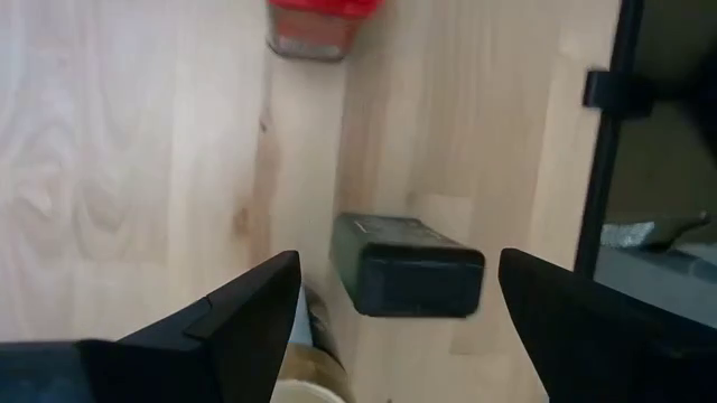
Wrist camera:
In the real scene, the black box at (409, 265) and the tan jar at (300, 382) are separated by 6.0 cm, point to point.
Of pixel (365, 199) and the black box at (409, 265), the one farther from the camera is pixel (365, 199).
The camera sees the tan jar at (300, 382) at a depth of 11.8 cm.
Checking pixel (255, 125) against pixel (638, 316), the farther from the camera turns out to be pixel (255, 125).
